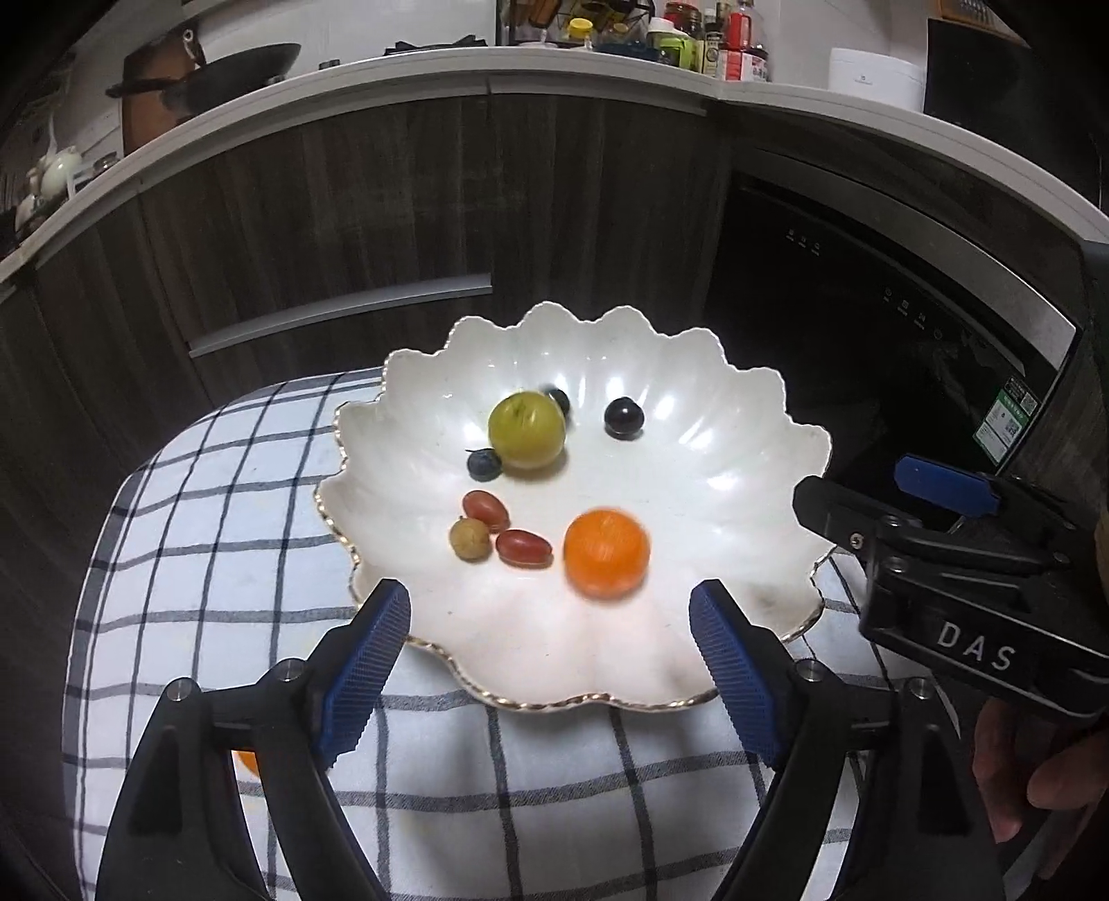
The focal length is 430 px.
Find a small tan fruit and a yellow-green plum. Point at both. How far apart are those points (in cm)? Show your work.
Small tan fruit: pixel (470, 539), depth ≈ 22.1 cm
Yellow-green plum: pixel (526, 428), depth ≈ 24.6 cm
Gap in the image plane ≈ 6.7 cm
Depth gap = 24.6 - 22.1 = 2.5 cm
Distance = √(gap in the image plane² + depth gap²) = √(6.7² + 2.5²) = 7.2 cm
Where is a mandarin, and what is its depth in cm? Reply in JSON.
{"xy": [606, 552], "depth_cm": 19.9}
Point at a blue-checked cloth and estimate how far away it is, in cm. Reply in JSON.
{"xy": [207, 590], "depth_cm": 20.5}
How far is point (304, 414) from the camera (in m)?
0.32
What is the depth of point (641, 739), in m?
0.17
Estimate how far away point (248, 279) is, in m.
0.52
